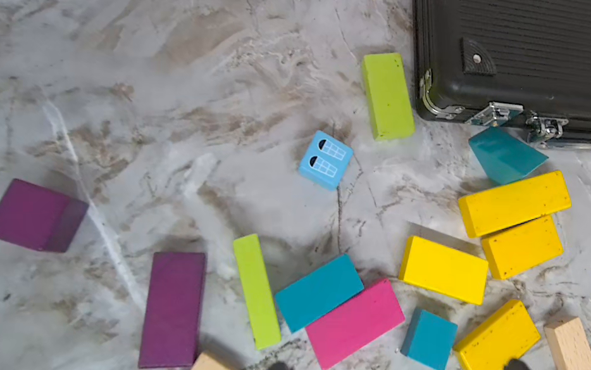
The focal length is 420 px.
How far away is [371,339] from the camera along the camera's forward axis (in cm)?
28.0

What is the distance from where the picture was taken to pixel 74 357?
0.288 meters

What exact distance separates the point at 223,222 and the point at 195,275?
3.6 centimetres

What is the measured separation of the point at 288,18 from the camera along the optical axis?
33.0cm

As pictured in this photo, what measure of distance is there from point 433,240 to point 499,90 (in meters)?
0.114

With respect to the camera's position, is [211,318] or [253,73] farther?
[253,73]

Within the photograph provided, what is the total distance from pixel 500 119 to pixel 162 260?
0.774 ft

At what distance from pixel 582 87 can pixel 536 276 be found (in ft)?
0.463

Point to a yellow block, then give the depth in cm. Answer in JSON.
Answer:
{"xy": [497, 341], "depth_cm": 28.3}

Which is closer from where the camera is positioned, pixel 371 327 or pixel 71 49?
pixel 371 327

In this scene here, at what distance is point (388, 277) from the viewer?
301mm

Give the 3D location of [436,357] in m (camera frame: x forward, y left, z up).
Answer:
(0.280, -0.095, -0.107)

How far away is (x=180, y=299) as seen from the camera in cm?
28.0

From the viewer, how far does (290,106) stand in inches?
12.53

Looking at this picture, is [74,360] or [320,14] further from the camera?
[320,14]

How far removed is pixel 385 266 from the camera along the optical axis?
303mm

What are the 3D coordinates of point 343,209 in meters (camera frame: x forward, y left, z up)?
(0.308, -0.037, -0.016)

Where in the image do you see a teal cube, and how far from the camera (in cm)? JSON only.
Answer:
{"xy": [430, 338], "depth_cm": 28.1}

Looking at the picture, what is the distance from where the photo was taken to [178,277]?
28.2 cm
